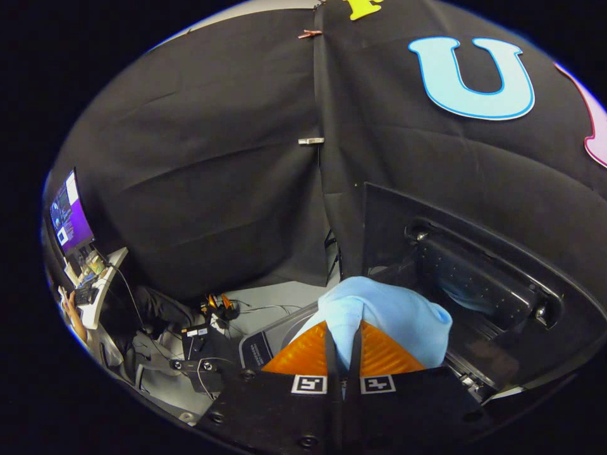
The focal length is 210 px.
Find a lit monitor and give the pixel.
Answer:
(69, 215)

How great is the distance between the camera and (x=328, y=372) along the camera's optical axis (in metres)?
0.071

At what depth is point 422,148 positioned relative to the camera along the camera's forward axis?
1.479ft

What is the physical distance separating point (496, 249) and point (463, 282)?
59 mm

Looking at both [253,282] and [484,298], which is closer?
[484,298]

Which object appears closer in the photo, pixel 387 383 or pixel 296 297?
pixel 387 383

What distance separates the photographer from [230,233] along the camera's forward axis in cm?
91.8

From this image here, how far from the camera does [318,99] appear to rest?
0.718 metres

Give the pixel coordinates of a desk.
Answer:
[104,284]

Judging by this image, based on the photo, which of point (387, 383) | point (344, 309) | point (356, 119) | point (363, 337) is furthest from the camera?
point (356, 119)

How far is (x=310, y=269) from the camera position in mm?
1111

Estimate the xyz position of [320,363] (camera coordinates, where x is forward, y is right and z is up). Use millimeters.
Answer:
(81, 4, -76)

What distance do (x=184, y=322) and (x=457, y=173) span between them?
1369 mm

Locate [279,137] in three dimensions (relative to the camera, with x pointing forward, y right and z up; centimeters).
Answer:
(77.5, -11.4, 41.9)

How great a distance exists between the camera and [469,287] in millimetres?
155

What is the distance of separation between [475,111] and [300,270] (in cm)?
110.5

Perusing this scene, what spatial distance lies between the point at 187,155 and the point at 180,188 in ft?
0.515

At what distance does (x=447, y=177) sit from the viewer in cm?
41.7

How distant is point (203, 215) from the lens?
0.833m
